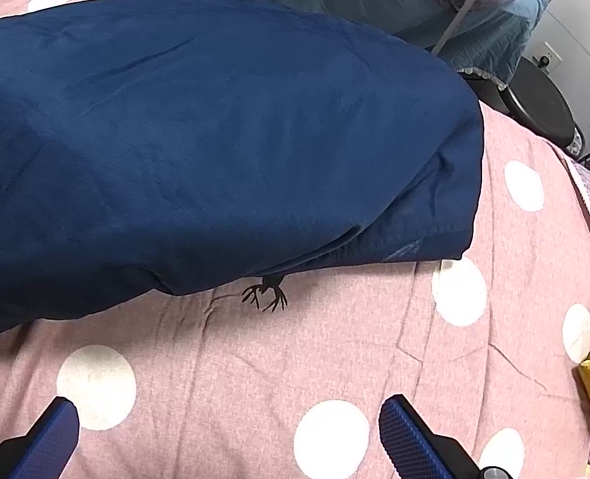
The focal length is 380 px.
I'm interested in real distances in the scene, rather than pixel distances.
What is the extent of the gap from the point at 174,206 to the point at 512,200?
0.400m

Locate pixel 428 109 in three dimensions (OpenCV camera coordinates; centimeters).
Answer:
(10.5, -10.2, 26.6)

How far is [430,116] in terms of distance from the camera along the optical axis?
0.866 feet

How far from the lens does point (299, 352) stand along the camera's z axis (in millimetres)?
300

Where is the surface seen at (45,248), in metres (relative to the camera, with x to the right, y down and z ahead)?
(-0.116, 0.001, 0.149)

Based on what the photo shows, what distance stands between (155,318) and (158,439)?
10.0 centimetres

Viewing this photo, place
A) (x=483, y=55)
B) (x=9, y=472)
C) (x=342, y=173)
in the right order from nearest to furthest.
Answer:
(x=9, y=472) → (x=342, y=173) → (x=483, y=55)

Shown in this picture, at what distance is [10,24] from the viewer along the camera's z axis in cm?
18.1

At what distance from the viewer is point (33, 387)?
0.234m

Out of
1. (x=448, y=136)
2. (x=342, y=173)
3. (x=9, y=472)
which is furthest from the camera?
(x=448, y=136)

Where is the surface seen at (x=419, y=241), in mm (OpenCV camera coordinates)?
(108, -1, 311)

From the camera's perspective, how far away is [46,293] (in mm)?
161

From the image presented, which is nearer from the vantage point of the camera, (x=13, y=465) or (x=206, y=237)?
(x=13, y=465)

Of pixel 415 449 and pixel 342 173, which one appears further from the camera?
pixel 342 173

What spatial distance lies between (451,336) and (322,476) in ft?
0.579

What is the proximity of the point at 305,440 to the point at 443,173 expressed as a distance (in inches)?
10.11

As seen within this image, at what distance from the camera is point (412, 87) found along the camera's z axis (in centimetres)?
26.8

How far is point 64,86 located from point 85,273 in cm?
10.0

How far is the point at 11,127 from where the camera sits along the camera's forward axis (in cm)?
14.3

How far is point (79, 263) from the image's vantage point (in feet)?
0.509

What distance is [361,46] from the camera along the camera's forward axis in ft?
0.909

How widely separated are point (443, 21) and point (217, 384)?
0.793 meters

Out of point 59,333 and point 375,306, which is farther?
point 375,306
